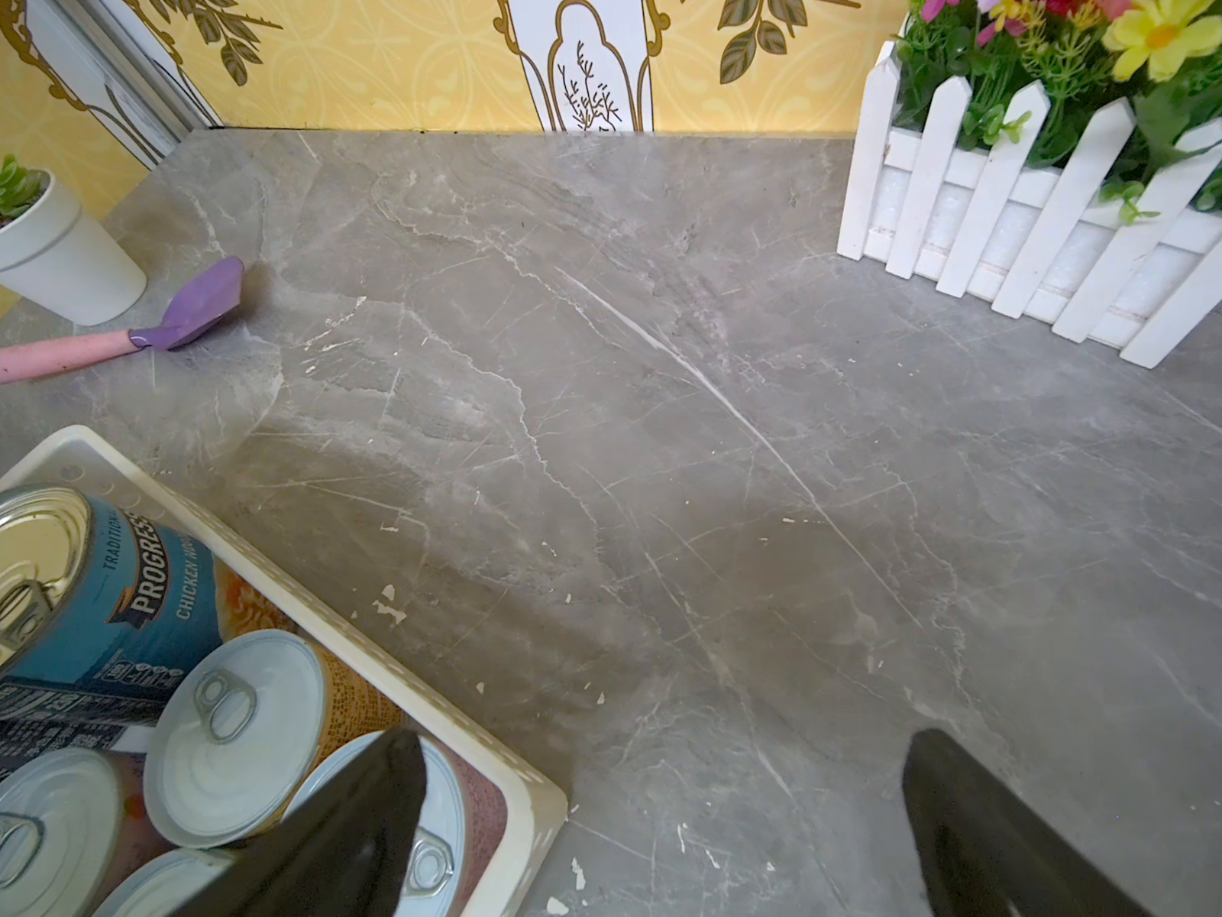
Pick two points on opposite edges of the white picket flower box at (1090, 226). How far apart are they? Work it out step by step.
Physical size ~ 12.8 cm
Opposite edges: (1068, 338), (1116, 100)
Size in the image = sqrt((1116 - 1068)**2 + (338 - 100)**2) = 243 px
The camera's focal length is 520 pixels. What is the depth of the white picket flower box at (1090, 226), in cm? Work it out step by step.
Depth = focal length * physical size / size in the image = 520 * 12.8 / 243 = 27.4 cm
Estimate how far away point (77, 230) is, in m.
0.421
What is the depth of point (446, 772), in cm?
19.4
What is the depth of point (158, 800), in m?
0.204
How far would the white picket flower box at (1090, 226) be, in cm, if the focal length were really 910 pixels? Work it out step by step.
Depth = focal length * physical size / size in the image = 910 * 12.8 / 243 = 47.9 cm
